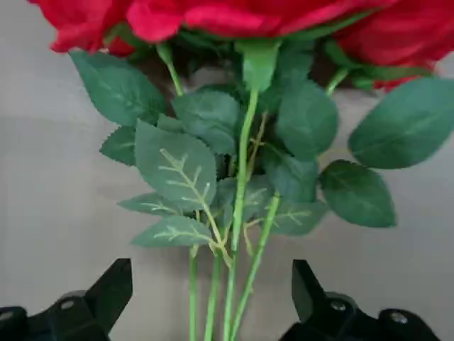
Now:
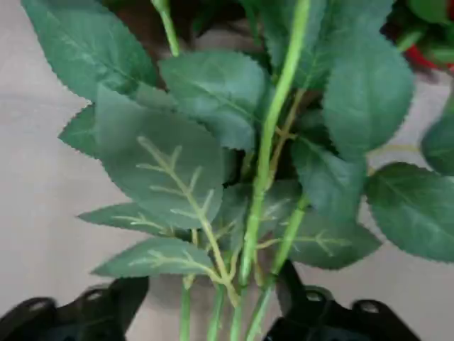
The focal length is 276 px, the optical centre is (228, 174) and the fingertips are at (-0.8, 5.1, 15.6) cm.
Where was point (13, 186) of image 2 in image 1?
[65, 186]
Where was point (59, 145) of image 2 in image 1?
[98, 156]
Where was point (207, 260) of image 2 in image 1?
[208, 232]
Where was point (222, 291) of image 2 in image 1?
[219, 256]
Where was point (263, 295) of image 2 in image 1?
[254, 261]
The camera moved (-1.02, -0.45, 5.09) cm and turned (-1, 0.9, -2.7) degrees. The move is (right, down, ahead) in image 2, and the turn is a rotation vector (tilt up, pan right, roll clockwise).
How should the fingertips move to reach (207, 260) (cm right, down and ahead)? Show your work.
Match in image 1: (208, 232)
Lens distortion: small
Without the rotation = (208, 232) rotated by (1, -0.9, 2.7) degrees = (201, 226)
Shift in y = 226 - 260 = -34 px
Pixels from centre = 226 - 174 = 52 px
Depth = (focal length × move down - pixels from centre × move ahead) / shift = (276 × (-0.45) - 52 × 5.09) / (-34) = (-124.2 - 264.68) / (-34) = -388.88 / (-34) = 11.4 cm
Right of the camera = (x - centre x) × depth / focal length = (207 - 228) × 11.4 / 276 = -0.9 cm
Down from the camera = (y - centre y) × depth / focal length = (260 - 174) × 11.4 / 276 = 3.6 cm
From the fingertips = (right, down, depth) - fingertips = (-0.9, 3.6, 11.4) - (-0.8, 5.1, 15.6) = (-0.1, -1.5, -4.2) cm
Would closing now pinch that exact spot? no
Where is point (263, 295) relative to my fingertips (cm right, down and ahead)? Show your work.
Match in image 1: (254, 261)
Lens distortion: small
Without the rotation = (254, 261) rotated by (1, -0.9, 2.7) degrees = (246, 257)
Shift in y = 257 - 295 = -38 px
Pixels from centre = 257 - 174 = 83 px
Depth = (focal length × move down - pixels from centre × move ahead) / shift = (276 × (-0.45) - 83 × 5.09) / (-38) = (-124.2 - 422.47) / (-38) = -546.67 / (-38) = 14.4 cm
Right of the camera = (x - centre x) × depth / focal length = (263 - 228) × 14.4 / 276 = 1.8 cm
Down from the camera = (y - centre y) × depth / focal length = (295 - 174) × 14.4 / 276 = 6.3 cm
From the fingertips = (right, down, depth) - fingertips = (1.8, 6.3, 14.4) - (-0.8, 5.1, 15.6) = (2.6, 1.2, -1.2) cm
Would closing now pinch that exact spot? maybe
